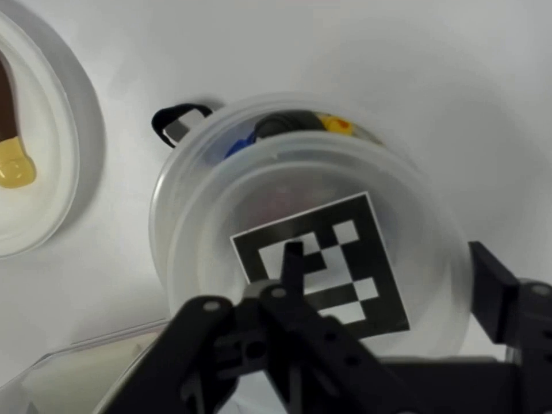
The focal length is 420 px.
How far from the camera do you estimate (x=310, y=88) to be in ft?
0.730

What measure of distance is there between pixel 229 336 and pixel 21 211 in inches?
8.45

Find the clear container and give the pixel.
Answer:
(188, 151)

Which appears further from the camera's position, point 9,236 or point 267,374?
point 9,236

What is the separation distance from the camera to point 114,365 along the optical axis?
0.261 m

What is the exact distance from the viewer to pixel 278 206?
0.174m

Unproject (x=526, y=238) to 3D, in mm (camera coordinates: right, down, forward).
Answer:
(139, 17, 225)

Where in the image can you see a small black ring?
(166, 120)

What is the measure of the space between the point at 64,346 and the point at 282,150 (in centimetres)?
23.7

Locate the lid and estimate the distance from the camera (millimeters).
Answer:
(337, 230), 164 millimeters

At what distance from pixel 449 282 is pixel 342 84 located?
0.372 feet

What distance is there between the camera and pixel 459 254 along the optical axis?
0.159m

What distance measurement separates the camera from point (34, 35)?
0.767 ft

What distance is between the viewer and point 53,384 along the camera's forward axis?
267mm

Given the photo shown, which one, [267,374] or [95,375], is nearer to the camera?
[267,374]

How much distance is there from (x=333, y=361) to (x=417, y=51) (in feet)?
0.571

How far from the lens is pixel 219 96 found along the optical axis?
0.763 feet

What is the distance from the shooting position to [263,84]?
0.226 metres

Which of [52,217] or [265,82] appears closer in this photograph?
[265,82]

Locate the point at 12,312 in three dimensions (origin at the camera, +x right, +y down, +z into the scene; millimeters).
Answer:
(-181, 73, 305)
